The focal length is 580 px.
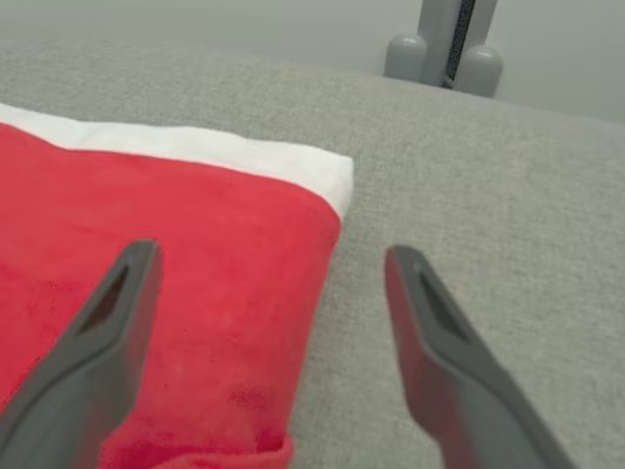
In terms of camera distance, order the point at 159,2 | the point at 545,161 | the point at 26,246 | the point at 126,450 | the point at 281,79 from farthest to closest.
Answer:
the point at 159,2 → the point at 281,79 → the point at 545,161 → the point at 26,246 → the point at 126,450

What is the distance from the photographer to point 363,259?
19.8 cm

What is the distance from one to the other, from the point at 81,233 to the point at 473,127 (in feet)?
0.638

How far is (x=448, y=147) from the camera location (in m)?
0.256

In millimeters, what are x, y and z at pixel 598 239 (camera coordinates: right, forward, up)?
(105, 216, -2)

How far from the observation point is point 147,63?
300 millimetres

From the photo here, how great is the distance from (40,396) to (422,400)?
0.053 metres

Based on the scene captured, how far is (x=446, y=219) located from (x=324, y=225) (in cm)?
7.2

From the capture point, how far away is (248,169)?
0.544ft

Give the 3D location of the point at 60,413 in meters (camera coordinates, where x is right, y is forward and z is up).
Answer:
(-0.031, 0.069, -0.022)

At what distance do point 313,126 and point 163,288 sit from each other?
14.5cm

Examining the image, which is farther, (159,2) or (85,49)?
(159,2)

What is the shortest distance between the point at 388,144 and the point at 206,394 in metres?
0.162

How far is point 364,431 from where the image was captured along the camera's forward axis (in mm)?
155

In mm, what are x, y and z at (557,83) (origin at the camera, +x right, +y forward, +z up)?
(233, 555, 145)

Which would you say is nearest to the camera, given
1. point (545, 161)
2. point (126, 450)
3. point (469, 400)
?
point (469, 400)

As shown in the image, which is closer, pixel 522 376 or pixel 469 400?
pixel 469 400

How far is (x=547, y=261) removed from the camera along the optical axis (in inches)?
8.06

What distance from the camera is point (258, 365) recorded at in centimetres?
12.9

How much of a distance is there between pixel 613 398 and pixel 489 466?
0.120 m

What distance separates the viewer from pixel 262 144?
175 mm

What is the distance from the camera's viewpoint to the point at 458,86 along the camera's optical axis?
1.888ft

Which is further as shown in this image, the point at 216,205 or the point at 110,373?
the point at 216,205
